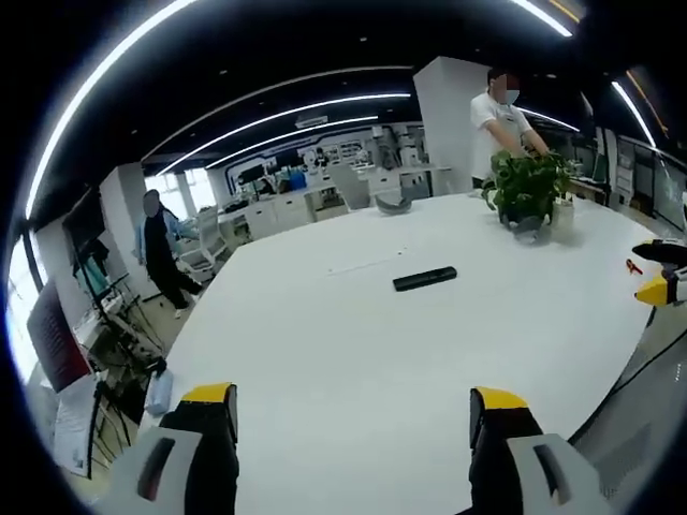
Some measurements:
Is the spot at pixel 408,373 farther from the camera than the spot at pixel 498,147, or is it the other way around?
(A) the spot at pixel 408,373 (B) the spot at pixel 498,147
(B)
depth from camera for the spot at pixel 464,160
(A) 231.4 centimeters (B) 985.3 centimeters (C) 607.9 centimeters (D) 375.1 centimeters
(A)
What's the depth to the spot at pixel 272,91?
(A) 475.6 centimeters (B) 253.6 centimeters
(B)
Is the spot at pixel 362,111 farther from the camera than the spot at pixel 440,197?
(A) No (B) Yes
(B)
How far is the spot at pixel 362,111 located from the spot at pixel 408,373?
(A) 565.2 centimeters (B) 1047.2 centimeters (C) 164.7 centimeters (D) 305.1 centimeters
(A)
